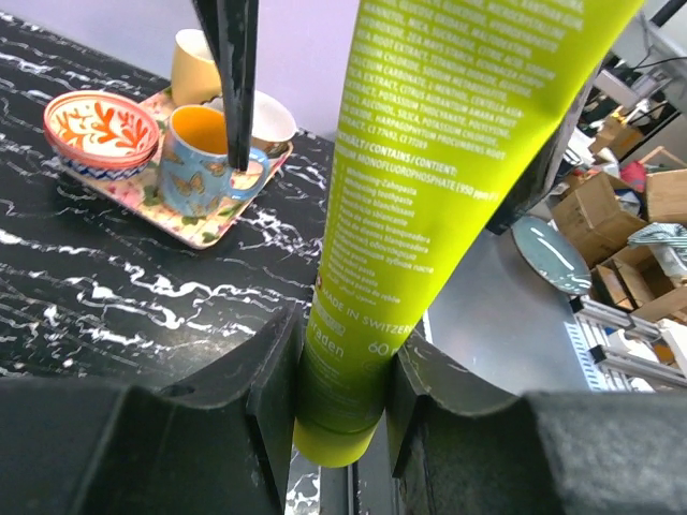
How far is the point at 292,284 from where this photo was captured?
0.561m

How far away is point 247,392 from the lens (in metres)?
0.073

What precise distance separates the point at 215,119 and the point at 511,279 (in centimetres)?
61.1

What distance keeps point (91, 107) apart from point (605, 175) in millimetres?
3346

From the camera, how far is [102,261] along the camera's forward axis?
0.457m

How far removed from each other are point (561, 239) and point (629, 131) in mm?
4042

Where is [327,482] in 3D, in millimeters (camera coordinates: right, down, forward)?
(-18, 229, 432)

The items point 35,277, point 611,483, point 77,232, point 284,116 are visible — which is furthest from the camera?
point 284,116

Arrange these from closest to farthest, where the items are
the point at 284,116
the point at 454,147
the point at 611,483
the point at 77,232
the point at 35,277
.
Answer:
the point at 611,483, the point at 454,147, the point at 35,277, the point at 77,232, the point at 284,116

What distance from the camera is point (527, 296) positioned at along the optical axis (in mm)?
807

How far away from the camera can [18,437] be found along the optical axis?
0.102 feet

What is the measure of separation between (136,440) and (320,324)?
71mm

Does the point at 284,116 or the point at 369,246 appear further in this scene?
the point at 284,116

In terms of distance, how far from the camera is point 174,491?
0.049m

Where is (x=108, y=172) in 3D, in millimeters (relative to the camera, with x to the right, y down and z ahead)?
(-266, -101, 468)

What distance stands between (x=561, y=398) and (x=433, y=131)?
56 millimetres

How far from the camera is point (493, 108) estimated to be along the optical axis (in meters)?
0.075

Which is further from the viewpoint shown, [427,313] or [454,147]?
[427,313]

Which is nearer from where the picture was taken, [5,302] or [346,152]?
[346,152]

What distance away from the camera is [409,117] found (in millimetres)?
77

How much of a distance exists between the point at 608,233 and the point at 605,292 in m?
0.416

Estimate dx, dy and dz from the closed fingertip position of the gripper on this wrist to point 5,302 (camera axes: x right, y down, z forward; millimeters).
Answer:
(-318, 19, 241)

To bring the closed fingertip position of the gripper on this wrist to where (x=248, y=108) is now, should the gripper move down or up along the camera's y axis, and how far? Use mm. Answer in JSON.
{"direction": "up", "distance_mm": 56}

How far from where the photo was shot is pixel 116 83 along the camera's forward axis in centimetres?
63.2

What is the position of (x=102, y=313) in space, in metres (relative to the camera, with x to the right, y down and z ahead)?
(-0.248, 0.054, 0.424)

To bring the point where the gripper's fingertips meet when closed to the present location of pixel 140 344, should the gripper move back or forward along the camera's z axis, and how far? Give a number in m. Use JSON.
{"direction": "forward", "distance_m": 0.274}

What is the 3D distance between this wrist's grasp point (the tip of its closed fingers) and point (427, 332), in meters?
0.498
